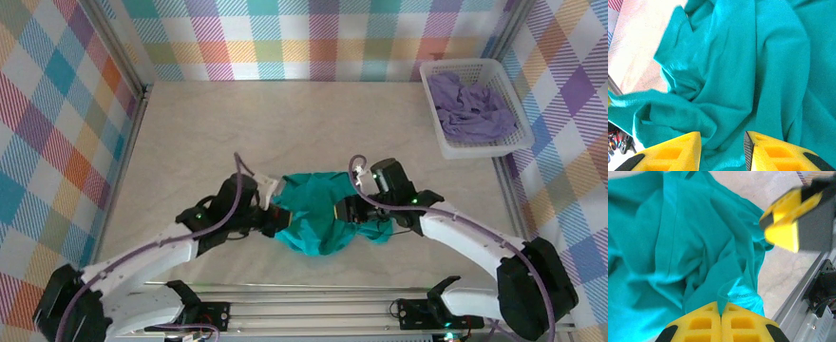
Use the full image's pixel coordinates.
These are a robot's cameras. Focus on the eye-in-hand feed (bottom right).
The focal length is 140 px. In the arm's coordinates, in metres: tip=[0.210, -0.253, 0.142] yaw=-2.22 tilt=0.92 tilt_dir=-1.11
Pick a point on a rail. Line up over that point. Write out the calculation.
Rail: at (800, 303)
Spot straight below the gripper: (688, 308)
Offset right in the image ≈ 0.291 m
Offset up in the image ≈ 0.007 m
Image right, in the arm's axes = (cos(yaw), sin(yaw)) = (cos(-2.22), sin(-2.22)) = (-0.605, -0.797)
Image up, in the arm's axes = (-sin(yaw), cos(yaw)) = (0.797, -0.605)
Move = offset right · image right + offset up · image up = 0.291 · (-0.605, -0.797) + 0.007 · (0.797, -0.605) = (-0.170, -0.236) m
Target = tip + move = (0.210, -0.253) + (-0.170, -0.236) = (0.040, -0.489) m
Length of the move = √((-0.170)² + (-0.236)²) = 0.291 m
Already lined up (within 0.02 m)? 0.291 ≥ 0.02, so no
